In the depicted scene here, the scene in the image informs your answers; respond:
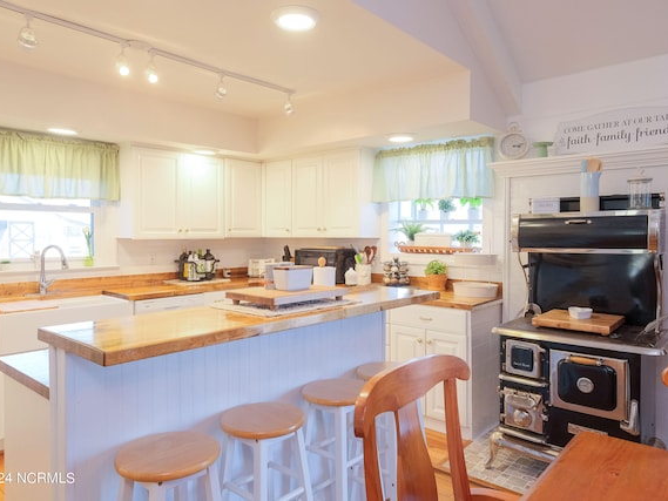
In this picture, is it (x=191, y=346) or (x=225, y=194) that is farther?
(x=225, y=194)

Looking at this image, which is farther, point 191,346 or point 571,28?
point 571,28

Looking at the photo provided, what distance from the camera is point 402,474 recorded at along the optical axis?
1.10 meters

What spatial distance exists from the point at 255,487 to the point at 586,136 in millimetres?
2803

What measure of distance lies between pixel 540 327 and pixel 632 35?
1749mm

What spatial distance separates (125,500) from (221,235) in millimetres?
3129

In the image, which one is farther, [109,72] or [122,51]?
[109,72]

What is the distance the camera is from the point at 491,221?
3.68 m

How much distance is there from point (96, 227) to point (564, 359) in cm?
358

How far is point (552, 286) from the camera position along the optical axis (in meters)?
3.03

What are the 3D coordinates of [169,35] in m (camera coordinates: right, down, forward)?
(-0.86, -1.12, 2.61)

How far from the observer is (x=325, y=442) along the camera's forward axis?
2.11 metres

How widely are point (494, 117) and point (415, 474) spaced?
2.77 m

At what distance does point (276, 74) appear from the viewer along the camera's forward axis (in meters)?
3.20

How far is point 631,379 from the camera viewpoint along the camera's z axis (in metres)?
2.32

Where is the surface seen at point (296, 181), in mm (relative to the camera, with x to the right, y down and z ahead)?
(-334, -619, 4450)

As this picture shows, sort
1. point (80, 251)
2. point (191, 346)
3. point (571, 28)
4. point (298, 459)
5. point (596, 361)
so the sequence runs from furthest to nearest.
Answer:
point (80, 251)
point (571, 28)
point (596, 361)
point (298, 459)
point (191, 346)

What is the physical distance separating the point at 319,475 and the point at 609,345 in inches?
59.2

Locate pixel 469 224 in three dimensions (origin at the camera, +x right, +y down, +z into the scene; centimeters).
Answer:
(106, -20, 387)

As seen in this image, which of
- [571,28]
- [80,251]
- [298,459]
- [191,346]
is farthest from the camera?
[80,251]

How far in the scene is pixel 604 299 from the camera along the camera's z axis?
2832mm

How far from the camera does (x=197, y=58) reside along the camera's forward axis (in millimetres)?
2931

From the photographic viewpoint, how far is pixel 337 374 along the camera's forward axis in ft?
7.82
